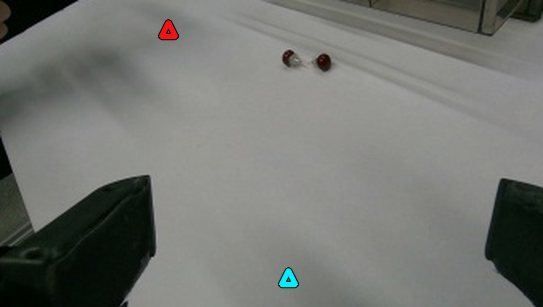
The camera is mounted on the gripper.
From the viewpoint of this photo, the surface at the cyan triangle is 169 mm away.
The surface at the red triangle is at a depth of 372 mm.
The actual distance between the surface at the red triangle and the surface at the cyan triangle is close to 302 mm.
